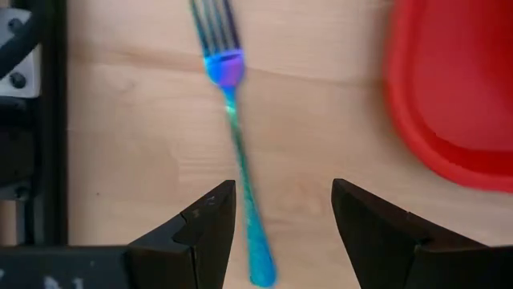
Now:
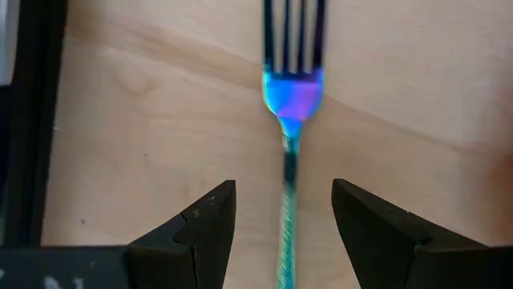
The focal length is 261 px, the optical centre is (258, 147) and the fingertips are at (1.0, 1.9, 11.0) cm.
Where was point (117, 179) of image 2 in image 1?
[118, 156]
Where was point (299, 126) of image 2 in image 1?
[233, 90]
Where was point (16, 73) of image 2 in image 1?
[41, 90]
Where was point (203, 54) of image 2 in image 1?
[162, 56]
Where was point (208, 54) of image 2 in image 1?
[165, 55]
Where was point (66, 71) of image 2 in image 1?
[72, 87]
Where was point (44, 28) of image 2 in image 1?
[55, 59]
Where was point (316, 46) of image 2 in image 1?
[232, 31]
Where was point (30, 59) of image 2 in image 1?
[48, 81]
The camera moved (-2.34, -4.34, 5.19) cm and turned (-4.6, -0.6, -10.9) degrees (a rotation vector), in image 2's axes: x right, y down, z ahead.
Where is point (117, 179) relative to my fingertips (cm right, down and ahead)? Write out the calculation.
Same point in image 1: (118, 156)
Lens distortion: small
Corrected for the turn = (118, 156) rotated by (4.6, 0.6, 10.9) degrees = (124, 109)
Shift in y = 109 − 179 = -70 px
Pixels from centre = 109 − 147 = -38 px
Depth = (focal length × move down − pixels from centre × move ahead) / shift = (261 × (-4.34) − (-38) × 5.19) / (-70) = (-1132.74 − (-197.22)) / (-70) = -935.52 / (-70) = 13.4 cm
Right of the camera = (x − centre x) × depth / focal length = (117 − 258) × 13.4 / 261 = -7.2 cm
Down from the camera = (y − centre y) × depth / focal length = (179 − 147) × 13.4 / 261 = 1.6 cm
Offset = (right, down, depth) − fingertips = (-7.2, 1.6, 13.4) − (1.0, 1.9, 11.0) = (-8.2, -0.3, 2.4) cm
Is that point where the fingertips would close? no
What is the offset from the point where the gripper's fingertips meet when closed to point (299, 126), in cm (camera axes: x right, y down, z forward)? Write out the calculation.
Same point in image 1: (233, 90)
Lens distortion: small
Corrected for the turn = (233, 90) rotated by (4.6, 0.6, 10.9) degrees = (249, 64)
Shift in y = 64 − 126 = -62 px
Pixels from centre = 64 − 147 = -83 px
Depth = (focal length × move down − pixels from centre × move ahead) / shift = (261 × (-4.34) − (-83) × 5.19) / (-62) = (-1132.74 − (-430.77)) / (-62) = -701.97 / (-62) = 11.3 cm
Right of the camera = (x − centre x) × depth / focal length = (299 − 258) × 11.3 / 261 = 1.8 cm
Down from the camera = (y − centre y) × depth / focal length = (126 − 147) × 11.3 / 261 = -0.9 cm
Offset = (right, down, depth) − fingertips = (1.8, -0.9, 11.3) − (1.0, 1.9, 11.0) = (0.8, -2.8, 0.3) cm
Is that point where the fingertips would close? no
